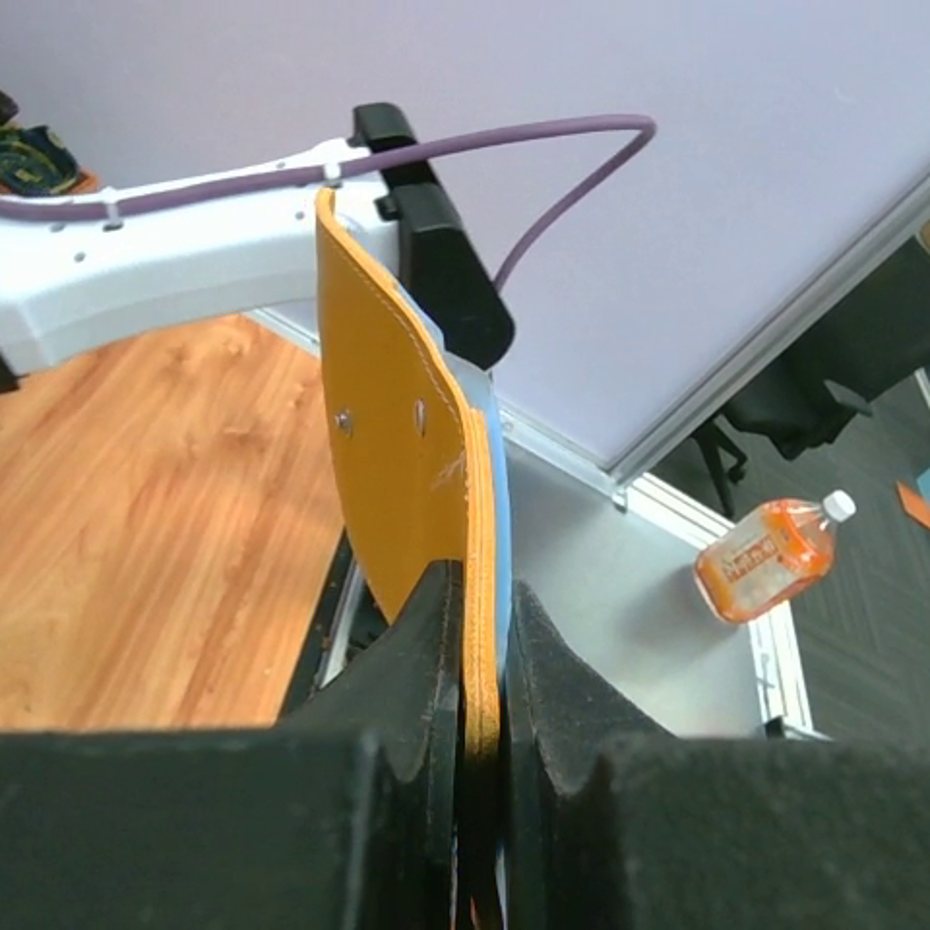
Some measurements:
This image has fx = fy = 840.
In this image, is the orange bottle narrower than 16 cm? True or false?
true
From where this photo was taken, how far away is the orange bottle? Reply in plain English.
I'd estimate 94.7 cm.
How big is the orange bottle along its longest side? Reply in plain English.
Looks like 20.5 cm.
